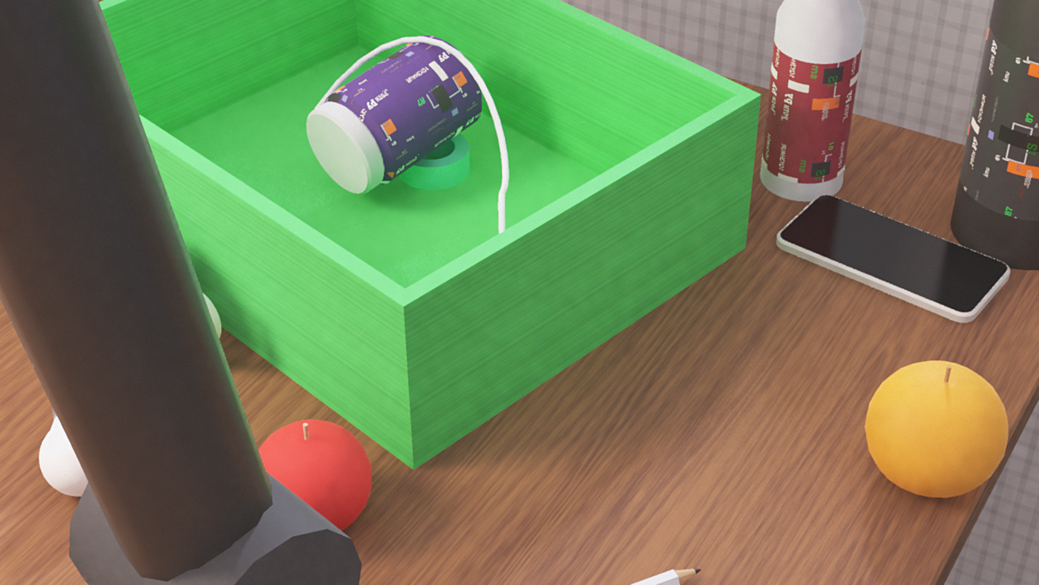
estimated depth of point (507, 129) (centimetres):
120.6
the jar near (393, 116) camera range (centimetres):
108.0
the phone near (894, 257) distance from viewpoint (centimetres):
107.1
